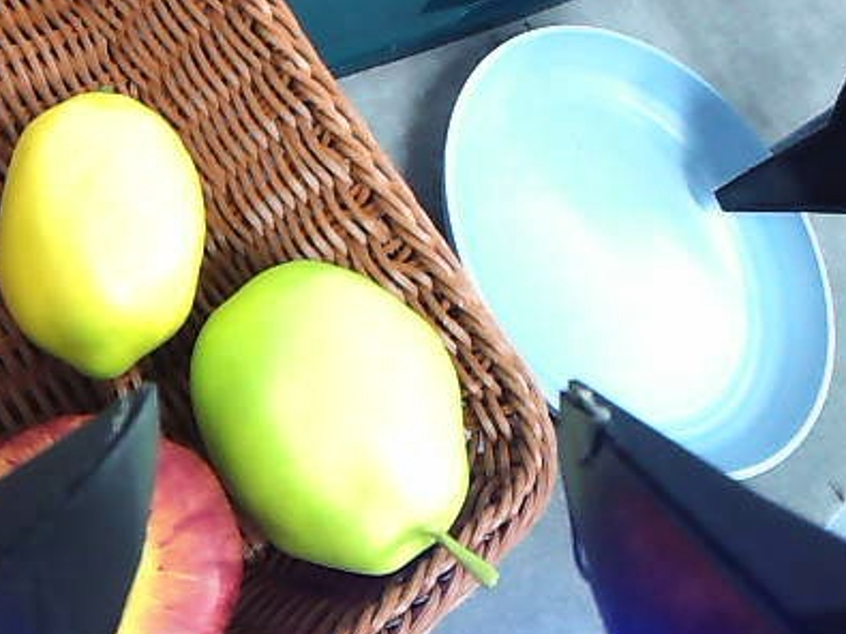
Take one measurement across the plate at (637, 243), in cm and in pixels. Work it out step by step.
Actual size ~ 20.0 cm
Edge pixels: (512, 40), (776, 463)
Size in the image = sqrt((776 - 512)**2 + (463 - 40)**2) = 499 px
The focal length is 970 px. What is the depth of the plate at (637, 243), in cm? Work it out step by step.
Depth = focal length * actual size / size in the image = 970 * 20.0 / 499 = 38.9 cm
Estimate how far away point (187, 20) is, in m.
0.318
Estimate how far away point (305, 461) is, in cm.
10.5
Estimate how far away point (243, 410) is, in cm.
24.4
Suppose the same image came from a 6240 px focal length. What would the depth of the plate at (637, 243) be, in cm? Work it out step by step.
Depth = focal length * actual size / size in the image = 6240 * 20.0 / 499 = 250.1 cm
